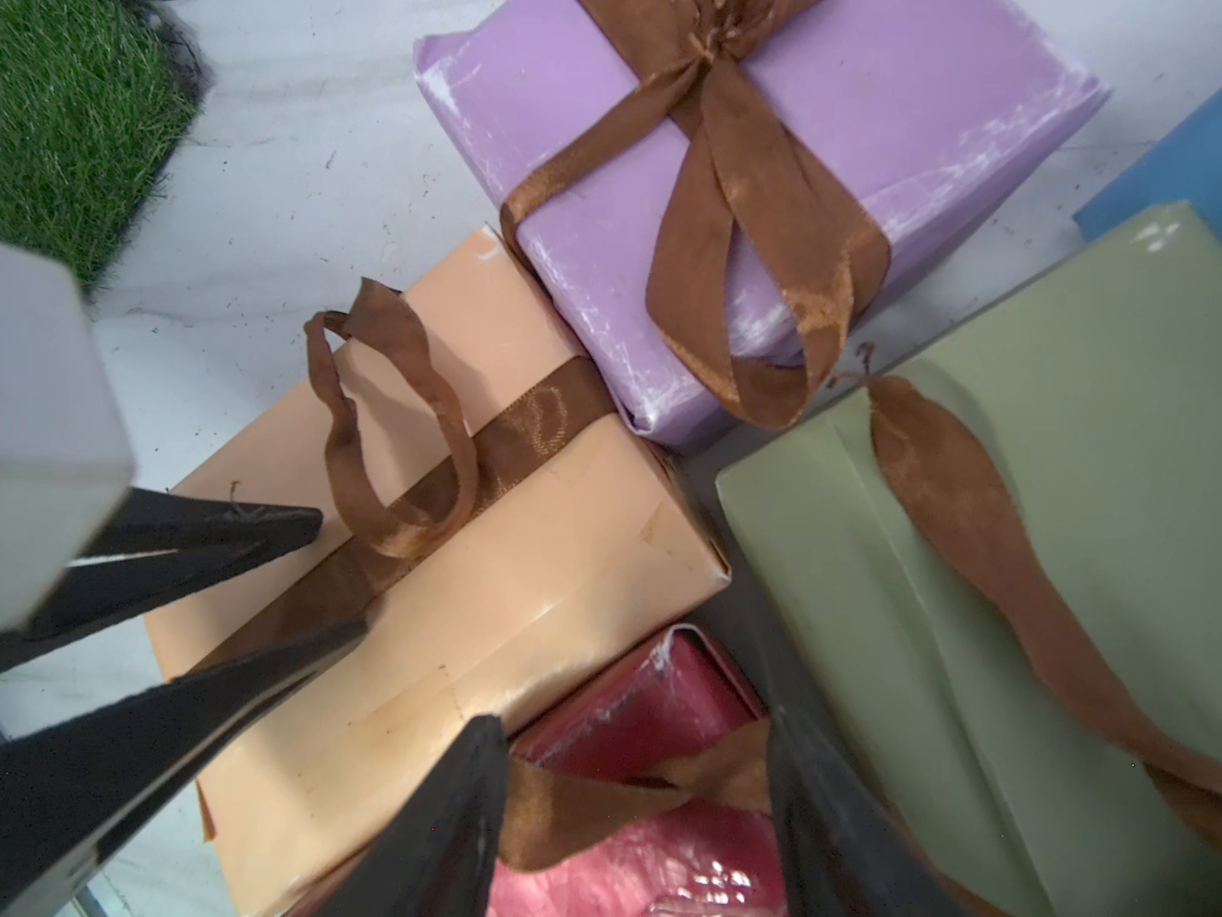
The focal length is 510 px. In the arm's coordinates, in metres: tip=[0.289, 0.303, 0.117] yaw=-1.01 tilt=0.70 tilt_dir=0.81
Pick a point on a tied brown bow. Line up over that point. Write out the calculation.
Tied brown bow: pixel (754, 179)
Spot straight below the gripper: (654, 709)
Error right in the image ≈ 0.027 m
Error up in the image ≈ 0.116 m
Image right, in the arm's axes = (cos(yaw), sin(yaw)) = (cos(-1.01), sin(-1.01)) = (0.532, -0.847)
Image up, in the arm's axes = (-sin(yaw), cos(yaw)) = (0.847, 0.532)
Move = error right × image right + error up × image up = 0.027 × (0.532, -0.847) + 0.116 × (0.847, 0.532) = (0.113, 0.039) m
Goal = tip + move = (0.289, 0.303) + (0.113, 0.039) = (0.402, 0.342) m
Distance to move = √(0.113² + 0.039²) = 0.120 m
Lined up already (within 0.02 m)? 0.120 ≥ 0.02, so no
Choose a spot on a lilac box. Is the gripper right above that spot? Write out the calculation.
Lilac box: pixel (932, 97)
Spot straight below the gripper: (654, 709)
Error right in the image ≈ 0.070 m
Error up in the image ≈ 0.133 m
Image right, in the arm's axes = (cos(yaw), sin(yaw)) = (cos(-1.01), sin(-1.01)) = (0.532, -0.847)
Image up, in the arm's axes = (-sin(yaw), cos(yaw)) = (0.847, 0.532)
Move = error right × image right + error up × image up = 0.070 × (0.532, -0.847) + 0.133 × (0.847, 0.532) = (0.150, 0.011) m
Goal = tip + move = (0.289, 0.303) + (0.150, 0.011) = (0.439, 0.314) m
Distance to move = √(0.150² + 0.011²) = 0.150 m
Lined up (within 0.02 m)? 0.150 ≥ 0.02, so no
